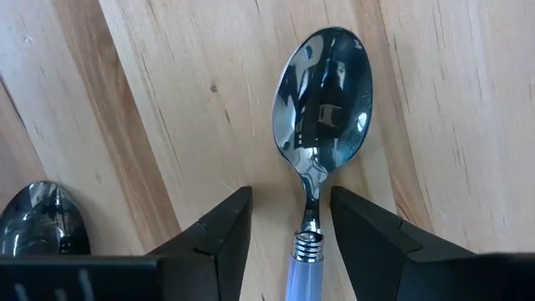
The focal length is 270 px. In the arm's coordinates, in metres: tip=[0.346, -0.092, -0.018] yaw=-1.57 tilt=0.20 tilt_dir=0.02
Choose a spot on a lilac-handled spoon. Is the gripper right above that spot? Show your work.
Lilac-handled spoon: pixel (322, 142)
Going straight down, the gripper lands at: (294, 199)
Error right in the image ~ 0.008 m
Error up in the image ~ 0.025 m
Image right, in the arm's axes = (cos(yaw), sin(yaw)) = (cos(-1.57), sin(-1.57)) = (0.001, -1.000)
Image up, in the arm's axes = (-sin(yaw), cos(yaw)) = (1.000, 0.001)
Move = error right * image right + error up * image up = 0.008 * (0.001, -1.000) + 0.025 * (1.000, 0.001) = (0.025, -0.008) m
Target = tip + move = (0.346, -0.092) + (0.025, -0.008) = (0.371, -0.100) m
Distance to move = sqrt(0.025**2 + (-0.008)**2) = 0.026 m
Lined up (within 0.02 m)? 0.026 >= 0.02, so no
